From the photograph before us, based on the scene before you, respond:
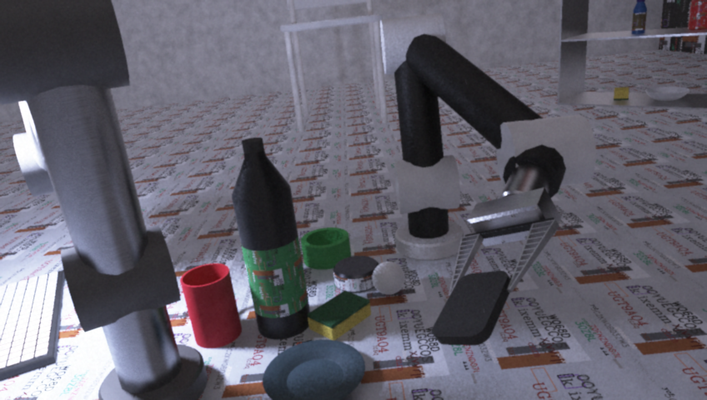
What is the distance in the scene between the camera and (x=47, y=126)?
49.2 cm

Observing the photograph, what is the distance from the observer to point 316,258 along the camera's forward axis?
0.992m

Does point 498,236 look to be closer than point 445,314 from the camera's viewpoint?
No

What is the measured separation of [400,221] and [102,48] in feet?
2.686

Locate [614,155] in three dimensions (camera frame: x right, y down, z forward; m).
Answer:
(0.764, -0.131, 1.479)

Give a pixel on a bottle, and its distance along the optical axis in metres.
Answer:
(270, 245), 0.737 metres

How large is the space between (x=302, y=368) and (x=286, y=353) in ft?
0.116

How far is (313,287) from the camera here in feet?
3.074

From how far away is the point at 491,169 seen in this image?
4.845 ft

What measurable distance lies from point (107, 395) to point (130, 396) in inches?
1.29

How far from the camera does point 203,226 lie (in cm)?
129.3

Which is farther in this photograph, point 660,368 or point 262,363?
point 262,363

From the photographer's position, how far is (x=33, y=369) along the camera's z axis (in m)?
0.786

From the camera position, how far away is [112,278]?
23.12 inches

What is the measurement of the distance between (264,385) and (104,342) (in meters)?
0.339

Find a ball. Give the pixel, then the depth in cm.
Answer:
[388,277], 85.3 cm

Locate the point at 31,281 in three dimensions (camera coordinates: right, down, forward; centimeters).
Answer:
(-67.3, 17.0, 105.3)

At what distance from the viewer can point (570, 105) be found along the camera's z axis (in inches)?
86.37

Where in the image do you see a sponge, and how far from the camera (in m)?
(339, 315), 0.785 m

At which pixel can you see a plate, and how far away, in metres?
[314, 372], 0.703 metres

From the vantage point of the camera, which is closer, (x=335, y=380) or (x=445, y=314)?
(x=445, y=314)
